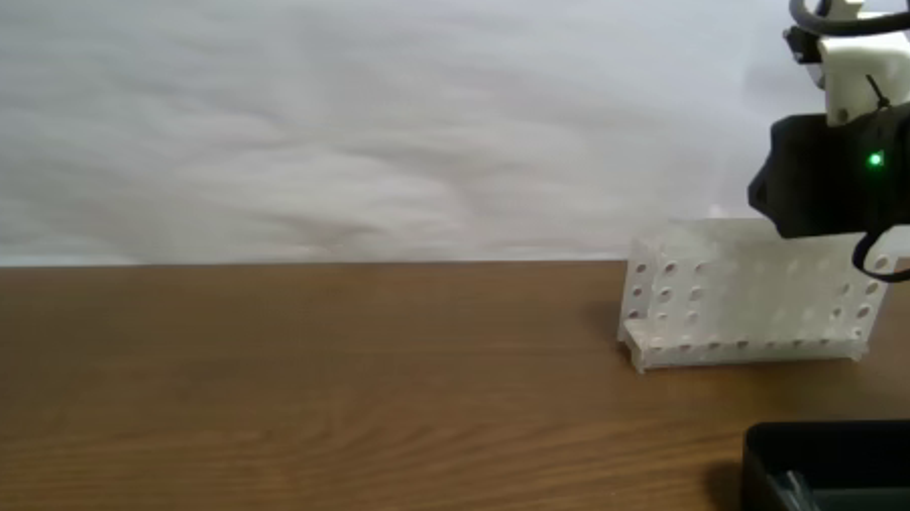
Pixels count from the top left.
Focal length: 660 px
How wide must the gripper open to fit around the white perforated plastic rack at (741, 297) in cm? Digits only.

10.4

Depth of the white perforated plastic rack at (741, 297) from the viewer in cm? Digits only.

45.1

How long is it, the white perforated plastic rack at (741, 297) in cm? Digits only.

17.7

